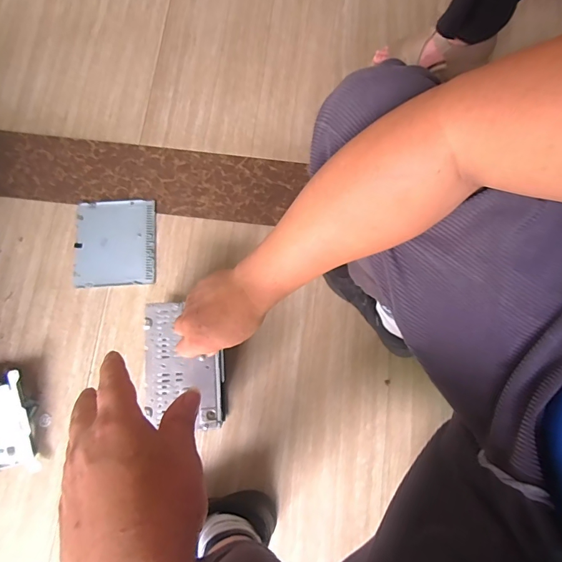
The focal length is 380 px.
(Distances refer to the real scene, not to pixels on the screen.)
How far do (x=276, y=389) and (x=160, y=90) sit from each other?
2.324 ft

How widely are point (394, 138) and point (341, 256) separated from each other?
106 millimetres

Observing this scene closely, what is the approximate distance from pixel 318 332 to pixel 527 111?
563 mm

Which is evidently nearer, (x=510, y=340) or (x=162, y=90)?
(x=510, y=340)

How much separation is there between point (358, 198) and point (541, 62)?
13.4 cm

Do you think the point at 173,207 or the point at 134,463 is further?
the point at 173,207

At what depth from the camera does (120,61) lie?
0.88 metres

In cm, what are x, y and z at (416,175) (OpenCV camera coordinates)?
(9.6, -7.5, 27.2)

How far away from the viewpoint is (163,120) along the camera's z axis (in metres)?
0.85

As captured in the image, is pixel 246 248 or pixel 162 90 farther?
pixel 162 90

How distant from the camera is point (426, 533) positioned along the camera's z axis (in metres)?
0.33

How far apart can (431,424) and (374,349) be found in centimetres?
16.4

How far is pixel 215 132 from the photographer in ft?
2.78

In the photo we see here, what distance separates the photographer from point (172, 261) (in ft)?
2.55

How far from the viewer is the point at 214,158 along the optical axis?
832 millimetres

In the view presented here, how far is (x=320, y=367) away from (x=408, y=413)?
0.18 metres

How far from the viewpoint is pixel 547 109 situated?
8.22 inches

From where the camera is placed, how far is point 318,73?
0.89m

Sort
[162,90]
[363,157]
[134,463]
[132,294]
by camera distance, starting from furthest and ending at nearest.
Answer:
1. [162,90]
2. [132,294]
3. [363,157]
4. [134,463]

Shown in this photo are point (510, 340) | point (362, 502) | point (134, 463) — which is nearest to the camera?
point (134, 463)

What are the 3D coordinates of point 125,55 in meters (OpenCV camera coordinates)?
(-0.361, -0.523, 0.889)

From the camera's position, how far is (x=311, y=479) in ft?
2.24

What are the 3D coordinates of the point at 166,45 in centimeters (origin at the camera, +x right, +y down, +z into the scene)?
(-26.9, -55.3, 89.9)
